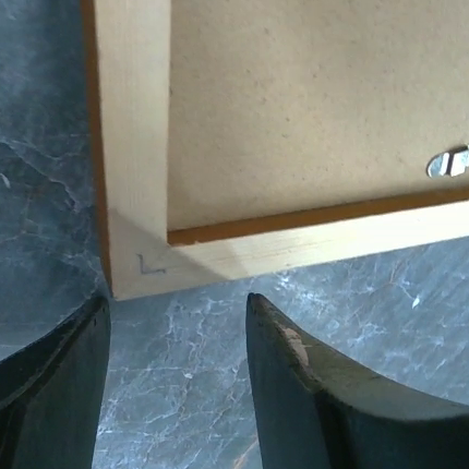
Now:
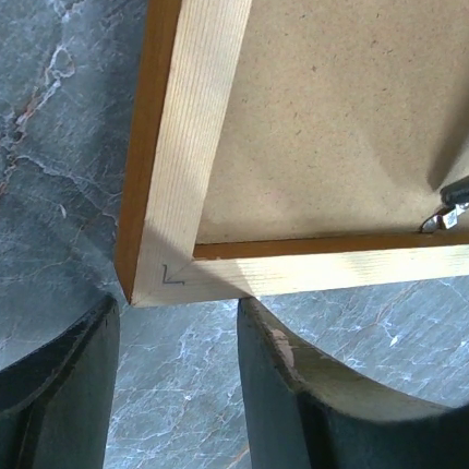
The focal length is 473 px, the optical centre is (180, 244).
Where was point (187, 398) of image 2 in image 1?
[187, 376]
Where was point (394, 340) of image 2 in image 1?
[416, 301]
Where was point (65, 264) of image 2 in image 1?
[21, 238]
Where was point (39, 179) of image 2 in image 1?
out of view
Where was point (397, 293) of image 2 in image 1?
[410, 248]
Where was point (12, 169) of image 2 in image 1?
out of view
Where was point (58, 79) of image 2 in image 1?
out of view
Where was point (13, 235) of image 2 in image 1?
out of view
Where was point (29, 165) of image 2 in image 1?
out of view
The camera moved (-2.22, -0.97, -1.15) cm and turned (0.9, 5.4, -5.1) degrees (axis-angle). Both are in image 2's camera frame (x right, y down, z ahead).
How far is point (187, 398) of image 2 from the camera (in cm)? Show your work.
Match in image 1: (187, 376)
Lens distortion: small
Corrected for the turn = (187, 376) rotated by (-0.9, -5.4, 5.1) degrees = (130, 383)
Parallax in x = 130 - 187 = -57 px
Pixels from centre = 130 - 180 = -50 px
Depth = (focal length * move right - pixels from centre * move ahead) / parallax = (473 * (-2.22) - (-50) * (-1.15)) / (-57) = (-1050.06 - 57.5) / (-57) = -1107.56 / (-57) = 19.4 cm
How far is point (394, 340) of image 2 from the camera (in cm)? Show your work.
Match in image 1: (416, 301)
Lens distortion: small
Corrected for the turn = (416, 301) rotated by (-0.9, -5.4, 5.1) degrees = (357, 324)
Parallax in x = 357 - 394 = -37 px
Pixels from centre = 357 - 180 = 177 px
Depth = (focal length * move right - pixels from centre * move ahead) / parallax = (473 * (-2.22) - 177 * (-1.15)) / (-37) = (-1050.06 - (-203.55)) / (-37) = -846.51 / (-37) = 22.9 cm
